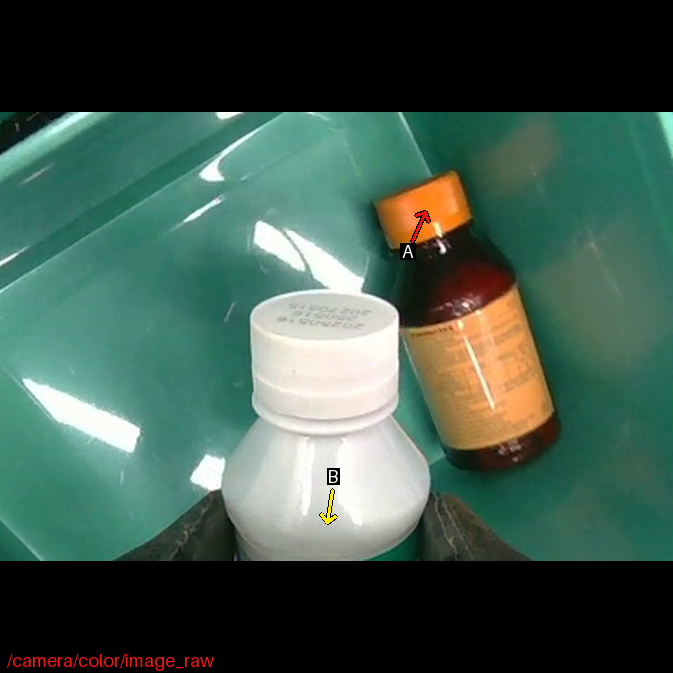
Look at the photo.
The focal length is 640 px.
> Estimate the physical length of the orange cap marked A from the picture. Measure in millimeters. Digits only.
27
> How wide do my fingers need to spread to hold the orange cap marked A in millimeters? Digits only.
16
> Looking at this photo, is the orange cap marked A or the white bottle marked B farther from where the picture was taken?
orange cap
